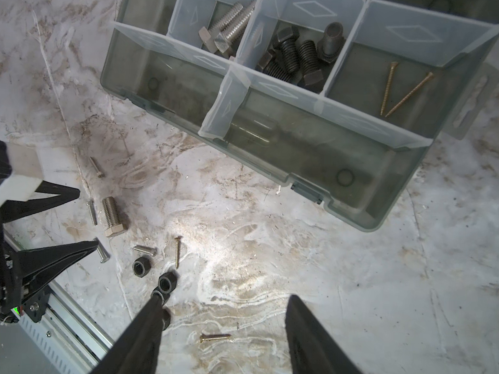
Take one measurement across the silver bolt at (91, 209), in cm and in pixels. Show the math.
Actual size: about 3.5 cm
Edges: (89, 200), (96, 224)
Size in pixels = sqrt((96 - 89)^2 + (224 - 200)^2) = 25 px
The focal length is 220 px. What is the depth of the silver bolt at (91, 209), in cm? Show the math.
Distance = focal length * actual size / size in pixels = 220 * 3.5 / 25 = 30.8 cm
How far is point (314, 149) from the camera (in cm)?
21.1
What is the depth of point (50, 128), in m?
0.351
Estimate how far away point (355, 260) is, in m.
0.205
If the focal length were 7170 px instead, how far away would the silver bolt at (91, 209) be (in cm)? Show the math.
Distance = focal length * actual size / size in pixels = 7170 * 3.5 / 25 = 1003.8 cm
